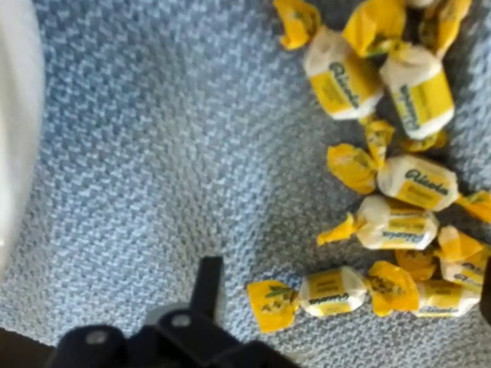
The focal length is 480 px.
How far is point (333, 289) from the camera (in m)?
0.170
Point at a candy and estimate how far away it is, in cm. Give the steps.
Location: (393, 225)
Edges: (376, 249), (380, 196)
Span in pixels = sqrt((380 - 376)^2 + (249 - 196)^2) = 53 px
Actual span: about 1.8 cm
Depth = focal length * actual span / span in pixels = 480 * 1.8 / 53 = 16.3 cm
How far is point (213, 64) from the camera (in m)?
0.140
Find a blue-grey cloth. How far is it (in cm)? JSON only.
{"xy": [182, 176], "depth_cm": 16.1}
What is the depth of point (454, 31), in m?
0.120
